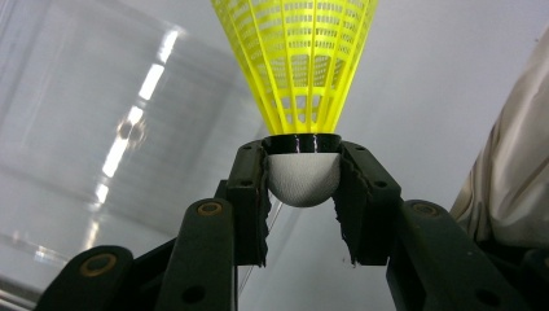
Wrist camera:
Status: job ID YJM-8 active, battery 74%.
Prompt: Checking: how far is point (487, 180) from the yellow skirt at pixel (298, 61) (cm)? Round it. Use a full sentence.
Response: The segment joining point (487, 180) and the yellow skirt at pixel (298, 61) has a length of 35 cm.

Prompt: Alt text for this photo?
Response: A black robotic gripper holds a yellow shuttlecock by its rounded white tip.

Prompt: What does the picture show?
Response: It shows a yellow shuttlecock with a white tip and black band held between two black gripper fingers, with a clear plastic container to the left and beige material to the right.

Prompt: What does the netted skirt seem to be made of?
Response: It seems to be made of plastic.

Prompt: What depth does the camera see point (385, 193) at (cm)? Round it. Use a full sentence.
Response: Seen from the camera, point (385, 193) lies at a depth of 7 cm.

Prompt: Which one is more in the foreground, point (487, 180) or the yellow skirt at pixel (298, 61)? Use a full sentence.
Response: Of point (487, 180) and the yellow skirt at pixel (298, 61), nearest the camera position is the yellow skirt at pixel (298, 61).

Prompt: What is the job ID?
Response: The job ID is YJM-8.

